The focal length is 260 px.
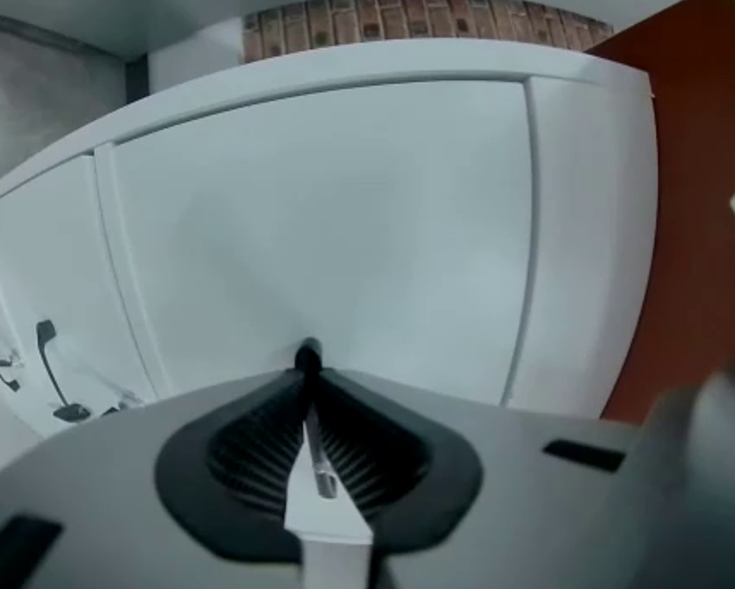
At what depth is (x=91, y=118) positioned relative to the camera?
279mm

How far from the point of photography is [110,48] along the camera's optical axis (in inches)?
9.34

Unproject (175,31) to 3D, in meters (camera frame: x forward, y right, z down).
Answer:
(0.290, -0.406, -0.592)

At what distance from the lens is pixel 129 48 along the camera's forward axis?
0.271 metres

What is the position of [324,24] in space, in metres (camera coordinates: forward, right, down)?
(0.397, -0.063, -0.614)

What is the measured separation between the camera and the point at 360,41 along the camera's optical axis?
0.425 meters

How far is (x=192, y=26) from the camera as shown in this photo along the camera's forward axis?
29.8 cm

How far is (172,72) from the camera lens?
0.361 metres

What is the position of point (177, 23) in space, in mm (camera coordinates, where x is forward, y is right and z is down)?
(267, -381, -582)

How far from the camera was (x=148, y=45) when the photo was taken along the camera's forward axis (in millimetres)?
292

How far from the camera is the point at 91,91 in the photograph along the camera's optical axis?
253 mm

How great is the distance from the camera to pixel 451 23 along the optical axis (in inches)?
16.31
